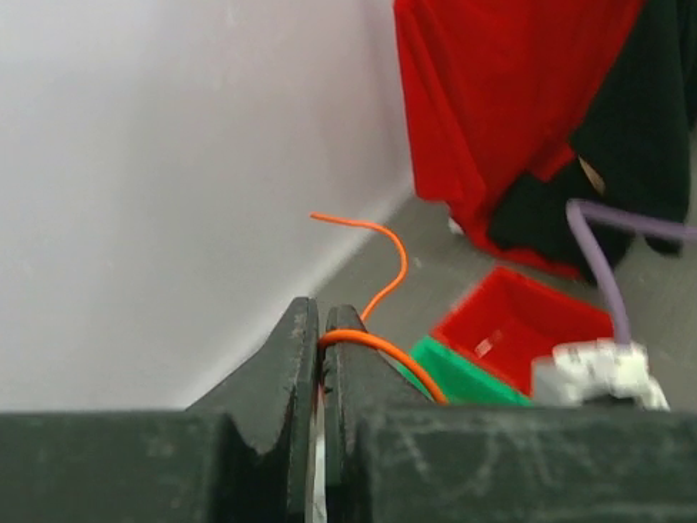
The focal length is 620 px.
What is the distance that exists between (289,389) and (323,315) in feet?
2.525

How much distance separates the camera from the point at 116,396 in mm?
755

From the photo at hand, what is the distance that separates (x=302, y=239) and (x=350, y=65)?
0.837 ft

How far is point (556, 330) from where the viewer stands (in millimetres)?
686

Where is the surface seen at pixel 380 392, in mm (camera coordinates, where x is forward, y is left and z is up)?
(90, -5, -19)

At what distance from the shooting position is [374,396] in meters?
0.088

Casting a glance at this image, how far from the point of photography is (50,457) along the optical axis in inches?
1.30

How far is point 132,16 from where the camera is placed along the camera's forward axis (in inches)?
24.93

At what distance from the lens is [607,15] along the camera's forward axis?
2.485ft

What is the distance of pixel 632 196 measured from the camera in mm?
521

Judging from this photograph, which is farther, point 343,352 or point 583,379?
point 583,379

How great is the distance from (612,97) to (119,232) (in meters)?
0.523

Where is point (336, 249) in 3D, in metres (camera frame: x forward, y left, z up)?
(0.939, 0.019, 0.019)

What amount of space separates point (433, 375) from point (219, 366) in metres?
0.322

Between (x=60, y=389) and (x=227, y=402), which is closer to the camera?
(x=227, y=402)

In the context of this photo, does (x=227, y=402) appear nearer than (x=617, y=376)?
Yes

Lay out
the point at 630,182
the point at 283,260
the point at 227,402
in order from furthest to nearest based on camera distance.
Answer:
the point at 283,260, the point at 630,182, the point at 227,402

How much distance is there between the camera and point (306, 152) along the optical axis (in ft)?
2.783

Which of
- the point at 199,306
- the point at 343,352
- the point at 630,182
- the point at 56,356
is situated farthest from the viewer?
the point at 199,306

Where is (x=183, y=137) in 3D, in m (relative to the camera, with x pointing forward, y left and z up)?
(0.715, 0.194, 0.145)

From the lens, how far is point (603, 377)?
30.3cm

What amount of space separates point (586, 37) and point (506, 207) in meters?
0.227

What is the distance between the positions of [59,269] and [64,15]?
264 mm
